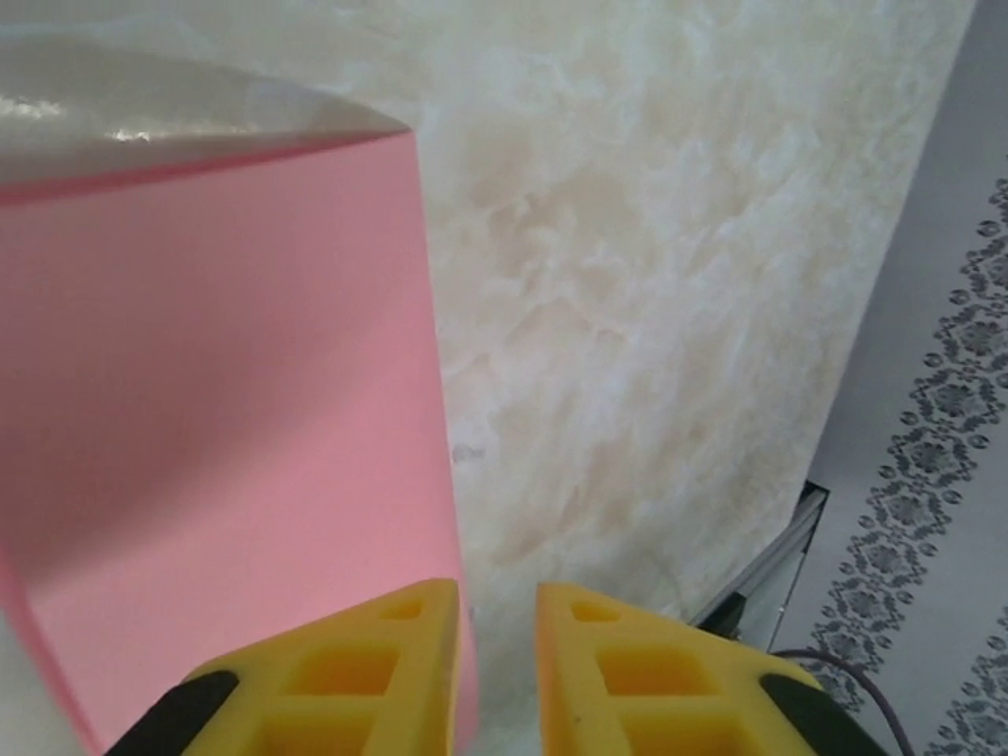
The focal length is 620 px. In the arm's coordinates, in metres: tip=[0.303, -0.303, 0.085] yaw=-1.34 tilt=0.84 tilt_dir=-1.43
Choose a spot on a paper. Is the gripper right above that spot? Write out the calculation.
Paper: pixel (221, 410)
Spot straight below the gripper: (289, 454)
Gap right in the image ≈ -0.012 m
Gap up in the image ≈ 0.016 m
Image right, in the arm's axes = (cos(yaw), sin(yaw)) = (cos(-1.34), sin(-1.34)) = (0.229, -0.973)
Image up, in the arm's axes = (-sin(yaw), cos(yaw)) = (0.973, 0.229)
Move = gap right × image right + gap up × image up = -0.012 × (0.229, -0.973) + 0.016 × (0.973, 0.229) = (0.013, 0.015) m
New position = tip + move = (0.303, -0.303) + (0.013, 0.015) = (0.316, -0.288) m
Distance to move = √(0.013² + 0.015²) = 0.01985 m
Lined up (within 0.02 m)? 0.01985 < 0.02, so yes
